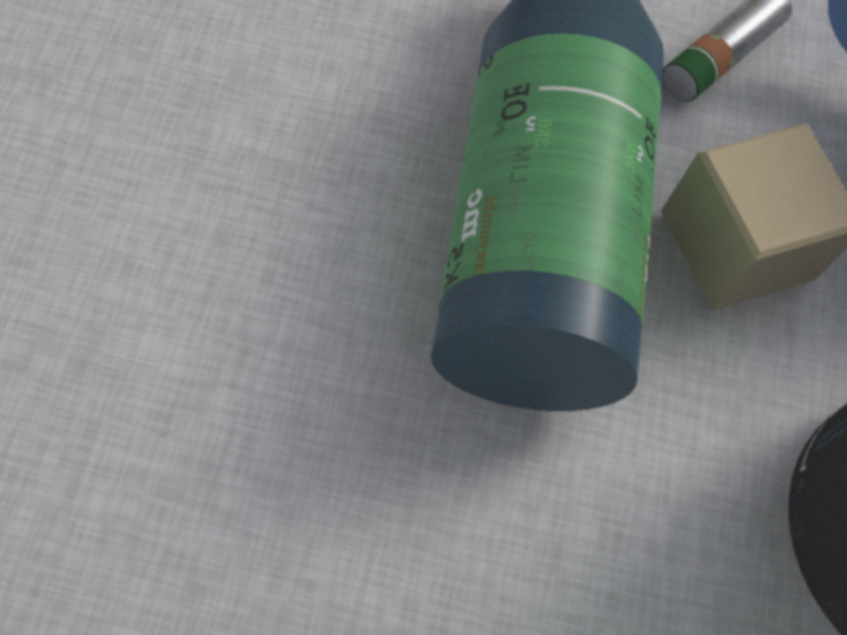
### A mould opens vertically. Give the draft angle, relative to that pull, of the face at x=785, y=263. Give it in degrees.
0

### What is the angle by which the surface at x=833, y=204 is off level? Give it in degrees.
0

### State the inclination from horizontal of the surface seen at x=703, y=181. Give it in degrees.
90

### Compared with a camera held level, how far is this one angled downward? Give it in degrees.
64

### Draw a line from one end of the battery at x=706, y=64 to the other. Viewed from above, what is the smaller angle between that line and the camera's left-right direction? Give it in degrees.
45

